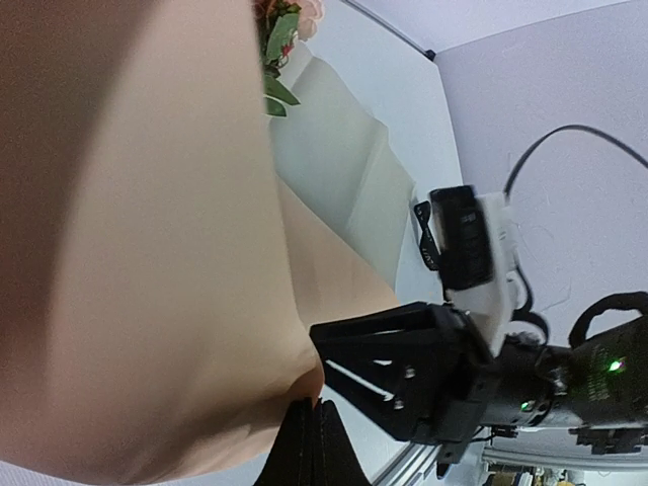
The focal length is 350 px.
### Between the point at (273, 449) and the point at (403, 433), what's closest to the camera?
Pretty sure it's the point at (273, 449).

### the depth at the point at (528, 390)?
Somewhere near 16.5 cm.

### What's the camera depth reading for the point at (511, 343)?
Close to 18.5 cm.

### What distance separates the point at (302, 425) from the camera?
7.6 cm, roughly.

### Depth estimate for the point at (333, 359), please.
It's 18.6 cm away.

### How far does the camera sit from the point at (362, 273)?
37.8 cm or so.

